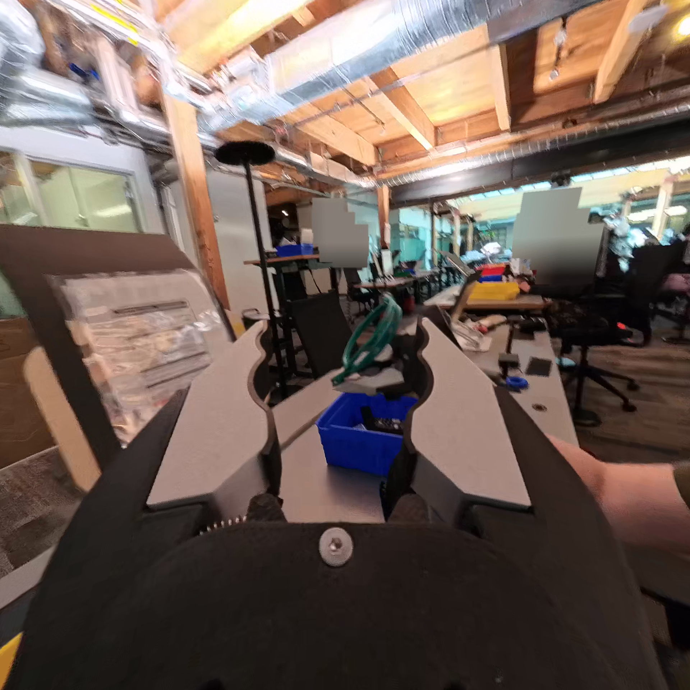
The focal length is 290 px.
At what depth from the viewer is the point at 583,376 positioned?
1995 mm

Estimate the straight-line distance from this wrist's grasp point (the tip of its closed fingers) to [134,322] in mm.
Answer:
475

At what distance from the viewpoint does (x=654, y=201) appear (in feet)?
16.359

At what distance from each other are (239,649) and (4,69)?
11.243 ft

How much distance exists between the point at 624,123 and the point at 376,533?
21.929 feet

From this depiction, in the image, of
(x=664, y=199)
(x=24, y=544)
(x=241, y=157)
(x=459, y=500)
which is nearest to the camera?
(x=459, y=500)

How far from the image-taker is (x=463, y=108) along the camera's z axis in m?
4.871

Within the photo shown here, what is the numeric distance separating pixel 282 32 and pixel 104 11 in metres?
1.672

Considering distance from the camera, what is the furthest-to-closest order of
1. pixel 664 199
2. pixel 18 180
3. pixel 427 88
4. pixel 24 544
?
1. pixel 664 199
2. pixel 427 88
3. pixel 18 180
4. pixel 24 544

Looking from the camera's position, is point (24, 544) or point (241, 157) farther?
point (241, 157)

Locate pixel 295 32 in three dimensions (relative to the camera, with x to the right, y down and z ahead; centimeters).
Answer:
(-49.7, -314.0, 291.3)

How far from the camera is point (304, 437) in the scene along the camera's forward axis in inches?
28.40

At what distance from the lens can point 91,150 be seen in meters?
3.134

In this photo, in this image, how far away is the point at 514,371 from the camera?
1.085 metres

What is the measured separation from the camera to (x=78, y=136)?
3029 millimetres

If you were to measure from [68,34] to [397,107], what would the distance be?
11.231 ft

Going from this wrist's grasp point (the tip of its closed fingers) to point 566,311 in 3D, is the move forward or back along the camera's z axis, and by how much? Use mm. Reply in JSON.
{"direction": "forward", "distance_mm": 1843}

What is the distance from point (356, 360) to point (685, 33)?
19.094 feet

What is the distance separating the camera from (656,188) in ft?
16.232

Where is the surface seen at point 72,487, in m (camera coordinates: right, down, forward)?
(-1.597, 0.831, 1.693)

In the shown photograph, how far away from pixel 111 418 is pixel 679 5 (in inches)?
235.41

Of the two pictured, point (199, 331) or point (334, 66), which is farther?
point (334, 66)

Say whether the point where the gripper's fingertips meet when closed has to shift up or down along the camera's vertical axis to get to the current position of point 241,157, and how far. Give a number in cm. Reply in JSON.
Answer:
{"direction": "up", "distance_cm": 126.6}

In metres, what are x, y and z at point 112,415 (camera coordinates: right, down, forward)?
(-0.339, 0.103, 0.422)

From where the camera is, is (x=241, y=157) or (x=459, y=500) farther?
(x=241, y=157)

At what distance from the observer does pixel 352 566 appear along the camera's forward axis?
4.8cm

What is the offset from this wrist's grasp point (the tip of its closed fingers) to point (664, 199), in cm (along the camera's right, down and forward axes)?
(535.1, -242.1, 469.8)
